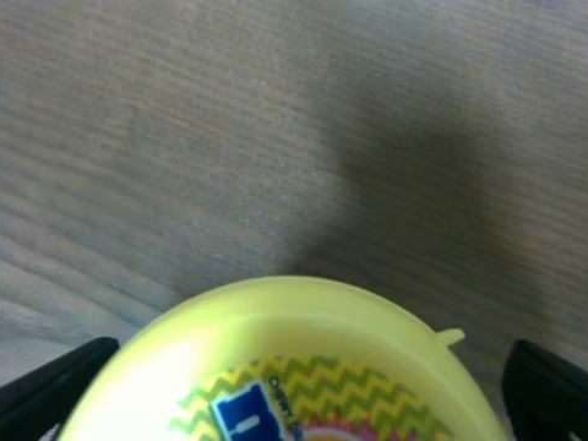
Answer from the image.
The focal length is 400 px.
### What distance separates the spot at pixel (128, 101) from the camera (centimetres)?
approx. 14.8 cm

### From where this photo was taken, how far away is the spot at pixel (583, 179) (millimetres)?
approx. 143 mm

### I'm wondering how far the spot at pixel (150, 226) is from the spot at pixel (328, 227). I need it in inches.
approx. 2.4 in

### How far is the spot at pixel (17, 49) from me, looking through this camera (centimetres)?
approx. 15.3 cm

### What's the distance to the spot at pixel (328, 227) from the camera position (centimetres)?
approx. 13.8 cm

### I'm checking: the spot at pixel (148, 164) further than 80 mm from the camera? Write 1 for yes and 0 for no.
1

